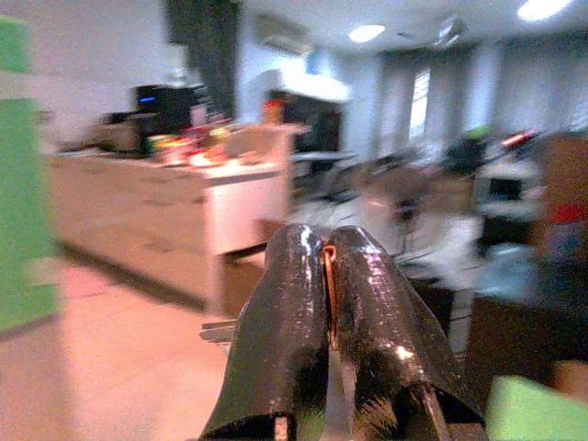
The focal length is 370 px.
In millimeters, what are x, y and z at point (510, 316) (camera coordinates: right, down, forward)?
(505, 226, 845)

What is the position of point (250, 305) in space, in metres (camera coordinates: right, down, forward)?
(-0.008, 0.016, 0.068)

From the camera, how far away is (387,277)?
0.069m

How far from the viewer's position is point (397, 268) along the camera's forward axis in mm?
75

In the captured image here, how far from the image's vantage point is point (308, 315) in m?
0.062

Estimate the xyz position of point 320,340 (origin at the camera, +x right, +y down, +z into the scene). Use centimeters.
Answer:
(0.5, 2.0, 6.0)

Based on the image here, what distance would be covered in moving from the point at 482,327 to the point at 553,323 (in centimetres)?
14.3

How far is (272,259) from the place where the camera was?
0.079 metres

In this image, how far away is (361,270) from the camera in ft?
0.234

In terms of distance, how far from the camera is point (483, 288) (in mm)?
906

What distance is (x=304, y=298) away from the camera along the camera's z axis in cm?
6.5

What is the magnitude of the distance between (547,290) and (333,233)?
40.80 inches

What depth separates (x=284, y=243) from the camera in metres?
0.081

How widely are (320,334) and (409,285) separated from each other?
0.072 ft

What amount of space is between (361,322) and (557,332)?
38.17 inches

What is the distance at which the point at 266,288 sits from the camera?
0.069 m
